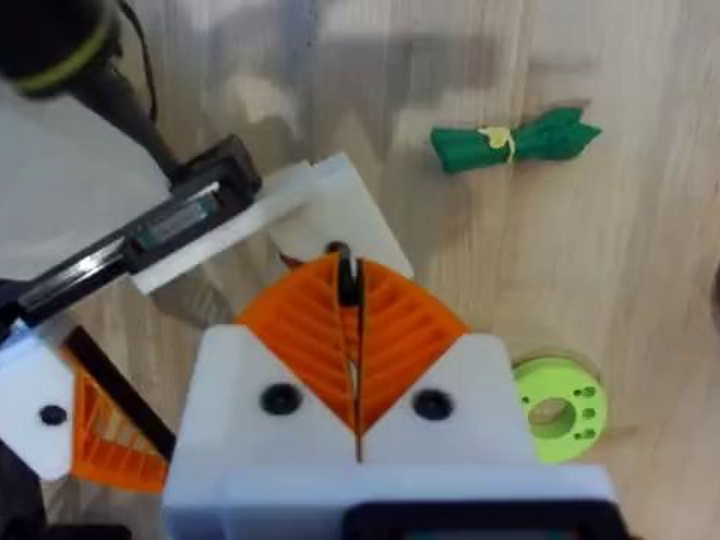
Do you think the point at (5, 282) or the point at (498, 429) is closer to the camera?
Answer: point at (498, 429)
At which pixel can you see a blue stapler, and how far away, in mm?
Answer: No blue stapler visible
